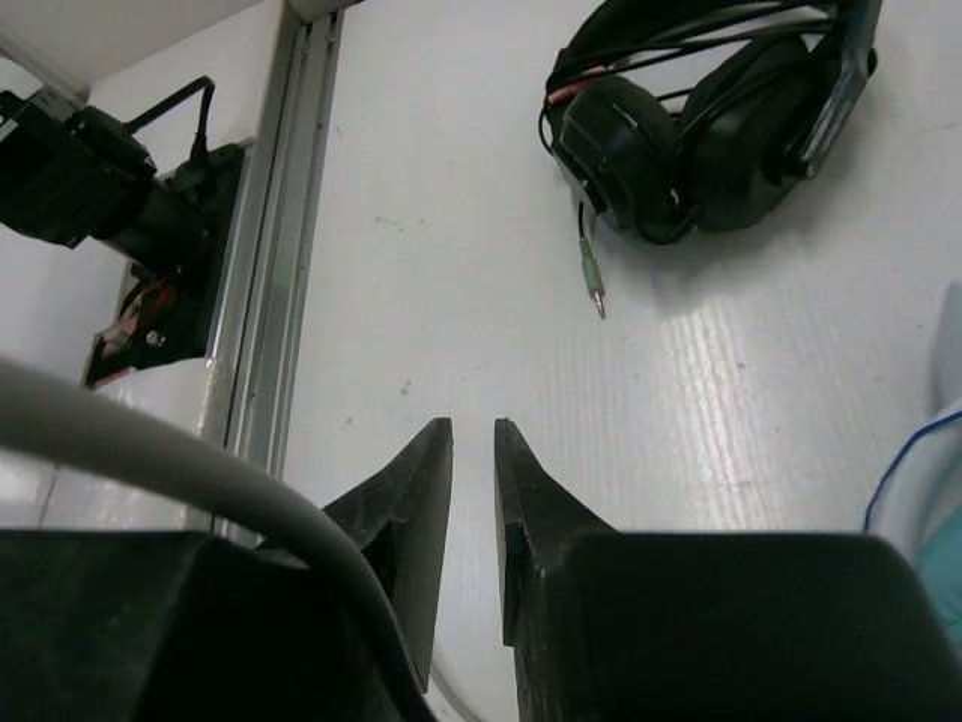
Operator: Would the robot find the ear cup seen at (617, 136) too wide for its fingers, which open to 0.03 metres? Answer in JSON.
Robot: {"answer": true}
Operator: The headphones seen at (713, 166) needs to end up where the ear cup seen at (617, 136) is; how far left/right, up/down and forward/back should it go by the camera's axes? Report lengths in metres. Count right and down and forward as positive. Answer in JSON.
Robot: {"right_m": -0.040, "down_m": -0.016, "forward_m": 0.009}
